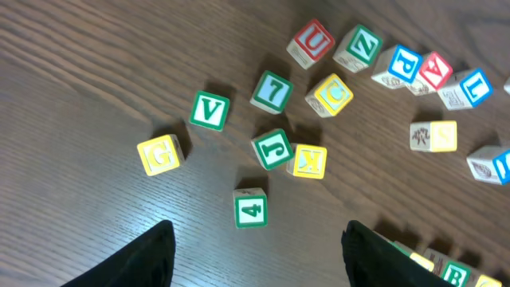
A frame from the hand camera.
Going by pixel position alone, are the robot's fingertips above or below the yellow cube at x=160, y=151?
below
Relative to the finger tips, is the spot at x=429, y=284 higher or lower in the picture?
lower
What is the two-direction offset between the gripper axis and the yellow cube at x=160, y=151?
85 millimetres left and 35 millimetres down
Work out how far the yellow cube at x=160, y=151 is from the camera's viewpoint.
229 millimetres
